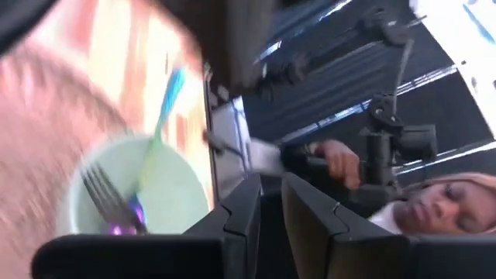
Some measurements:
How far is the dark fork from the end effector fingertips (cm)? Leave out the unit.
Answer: 19.3
